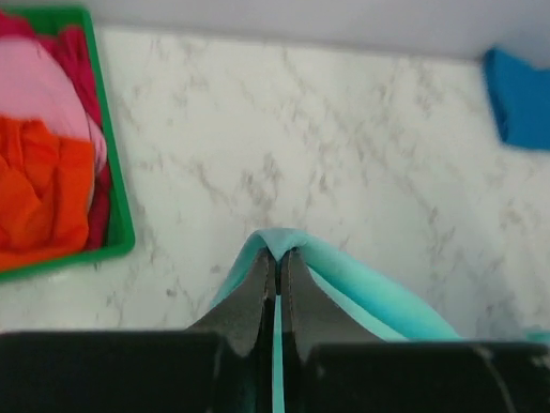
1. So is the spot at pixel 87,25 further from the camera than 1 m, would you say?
No
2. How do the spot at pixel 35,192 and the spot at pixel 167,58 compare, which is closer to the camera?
The spot at pixel 35,192
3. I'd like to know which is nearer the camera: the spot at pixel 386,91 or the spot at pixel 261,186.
The spot at pixel 261,186
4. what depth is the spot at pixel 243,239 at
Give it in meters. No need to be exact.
0.57 m
